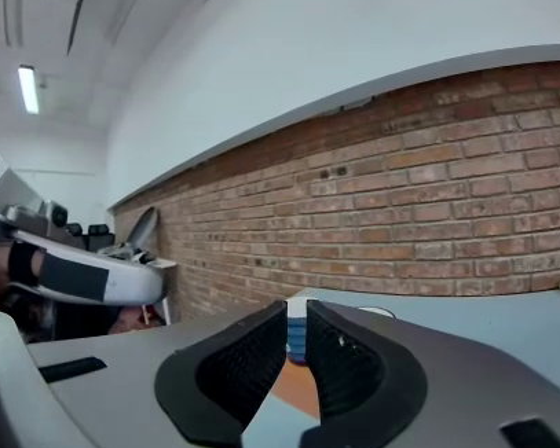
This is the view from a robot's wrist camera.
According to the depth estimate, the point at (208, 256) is 1.266 m from the camera.
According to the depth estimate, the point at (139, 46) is 1.656 m from the camera.
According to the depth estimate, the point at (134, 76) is 2.144 m from the camera.
